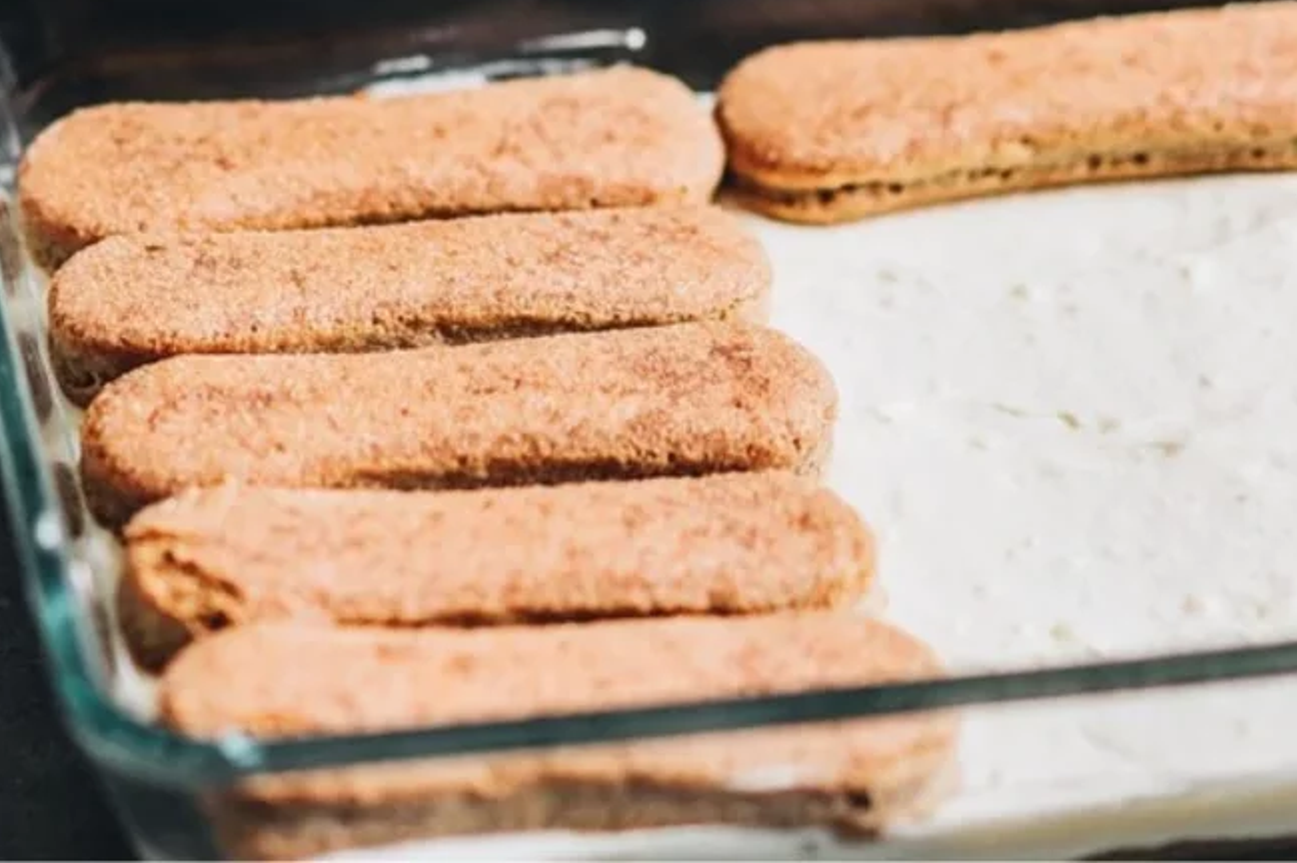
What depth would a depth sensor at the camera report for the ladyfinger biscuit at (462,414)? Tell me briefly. Its depth is about 0.55 meters.
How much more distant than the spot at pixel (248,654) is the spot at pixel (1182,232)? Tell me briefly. Around 0.11 meters deeper.
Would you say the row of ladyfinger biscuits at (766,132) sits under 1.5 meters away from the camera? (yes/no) yes
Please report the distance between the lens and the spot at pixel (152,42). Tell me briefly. Estimated at 0.63 meters.
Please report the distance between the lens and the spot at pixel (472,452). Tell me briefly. Maybe 0.54 meters.
